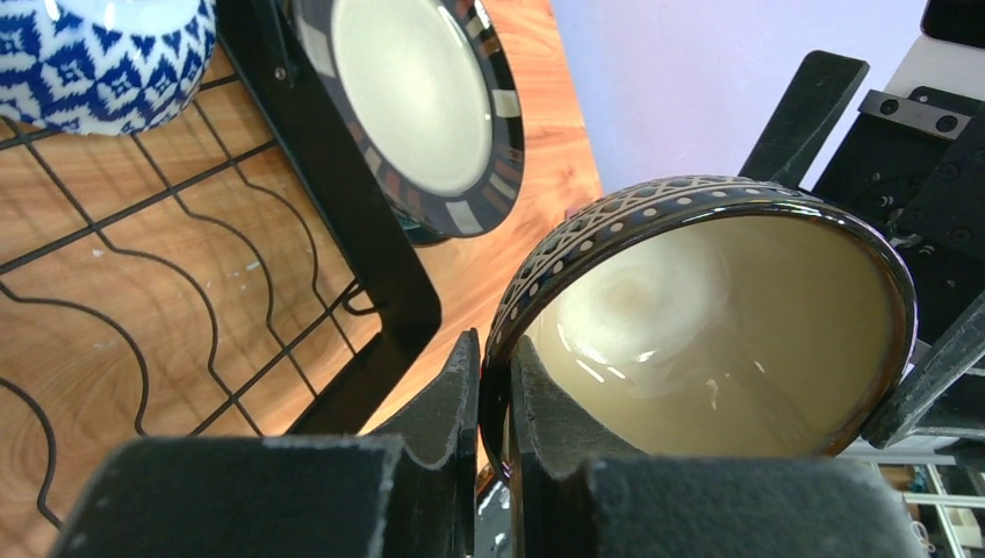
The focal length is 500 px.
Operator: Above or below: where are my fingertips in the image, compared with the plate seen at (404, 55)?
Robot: below
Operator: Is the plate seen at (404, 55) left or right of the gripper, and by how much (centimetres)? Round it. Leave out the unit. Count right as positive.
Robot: -7
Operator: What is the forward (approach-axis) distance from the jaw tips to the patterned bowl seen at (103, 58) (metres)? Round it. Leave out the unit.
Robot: 0.09
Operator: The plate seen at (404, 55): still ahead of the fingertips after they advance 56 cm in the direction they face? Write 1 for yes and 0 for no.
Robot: 0
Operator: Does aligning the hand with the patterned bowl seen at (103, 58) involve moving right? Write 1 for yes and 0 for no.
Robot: 0
